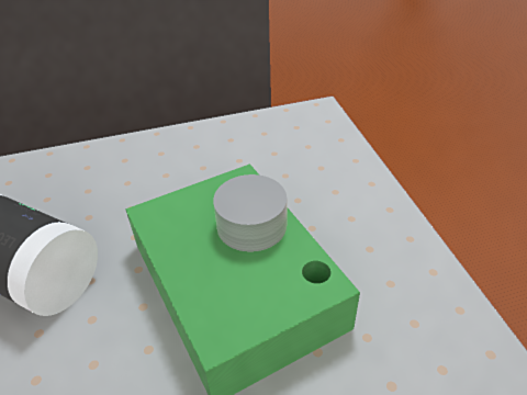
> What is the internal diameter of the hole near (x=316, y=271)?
0.02 meters.
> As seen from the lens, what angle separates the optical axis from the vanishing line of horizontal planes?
43°.
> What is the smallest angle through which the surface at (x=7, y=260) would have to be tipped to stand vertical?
50°.
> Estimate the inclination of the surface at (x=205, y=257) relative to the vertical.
90°.
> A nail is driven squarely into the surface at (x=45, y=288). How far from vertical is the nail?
90°.
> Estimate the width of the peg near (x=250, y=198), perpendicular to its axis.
0.05 meters.
